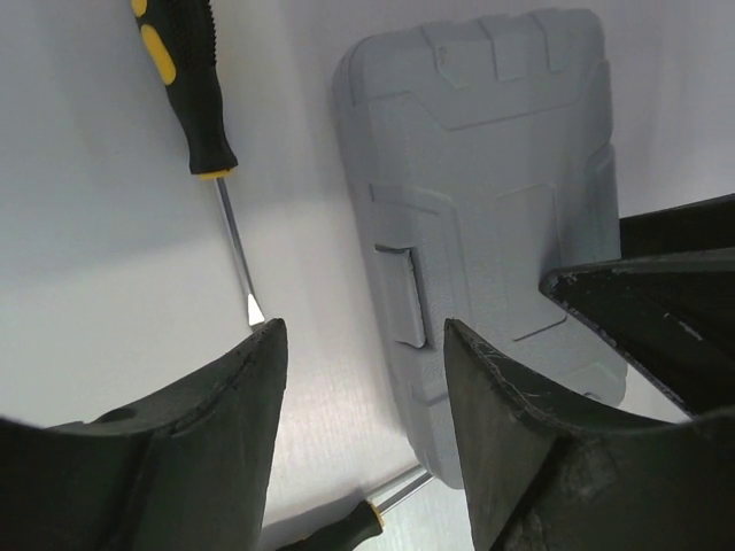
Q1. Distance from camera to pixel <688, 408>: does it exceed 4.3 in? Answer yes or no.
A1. yes

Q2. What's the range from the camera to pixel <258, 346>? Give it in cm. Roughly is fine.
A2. approximately 12 cm

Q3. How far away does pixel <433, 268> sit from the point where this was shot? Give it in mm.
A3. approximately 174 mm

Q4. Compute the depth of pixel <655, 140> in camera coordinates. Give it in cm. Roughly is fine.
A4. approximately 27 cm

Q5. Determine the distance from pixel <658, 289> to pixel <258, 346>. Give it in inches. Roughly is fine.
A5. approximately 6 in

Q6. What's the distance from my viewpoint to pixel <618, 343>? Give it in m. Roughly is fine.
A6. approximately 0.18 m

